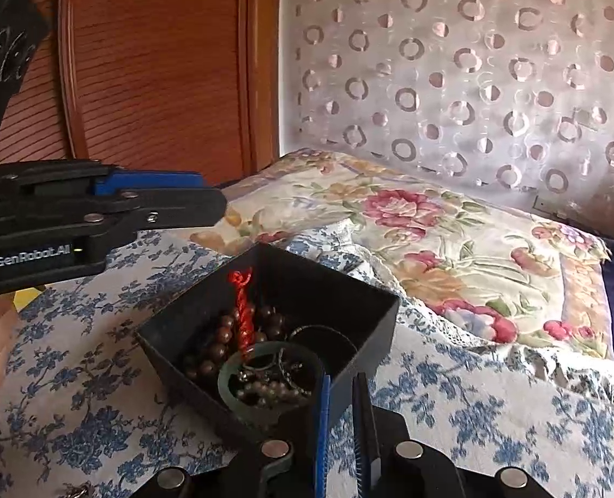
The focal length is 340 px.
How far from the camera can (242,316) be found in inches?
9.69

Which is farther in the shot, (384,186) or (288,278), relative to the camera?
(384,186)

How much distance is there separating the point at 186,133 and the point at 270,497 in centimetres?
120.0

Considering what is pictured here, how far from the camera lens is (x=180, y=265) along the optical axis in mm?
358

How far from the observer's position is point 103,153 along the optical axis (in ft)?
2.712

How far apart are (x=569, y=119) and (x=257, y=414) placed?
78.98 inches

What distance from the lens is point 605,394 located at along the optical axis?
1.395 feet

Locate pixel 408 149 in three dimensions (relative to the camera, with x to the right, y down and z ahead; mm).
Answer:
(604, -633, 1950)

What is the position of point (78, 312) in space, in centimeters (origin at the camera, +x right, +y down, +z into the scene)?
(-25.1, 5.7, 30.0)

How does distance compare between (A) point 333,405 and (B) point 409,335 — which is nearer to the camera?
(A) point 333,405

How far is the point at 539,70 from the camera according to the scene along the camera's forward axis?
129.3 centimetres

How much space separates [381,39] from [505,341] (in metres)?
1.829

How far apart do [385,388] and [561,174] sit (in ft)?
6.343

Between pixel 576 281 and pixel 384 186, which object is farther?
pixel 384 186

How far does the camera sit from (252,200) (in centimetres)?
106.0

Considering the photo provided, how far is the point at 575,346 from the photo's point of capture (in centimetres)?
54.8

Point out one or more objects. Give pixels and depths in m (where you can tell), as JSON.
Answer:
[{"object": "green ring", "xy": [233, 386]}, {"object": "red cord", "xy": [243, 309]}, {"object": "black box", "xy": [283, 336], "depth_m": 0.246}, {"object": "blue-flowered cloth", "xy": [506, 424], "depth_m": 0.178}]

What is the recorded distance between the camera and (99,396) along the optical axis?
21.4 centimetres
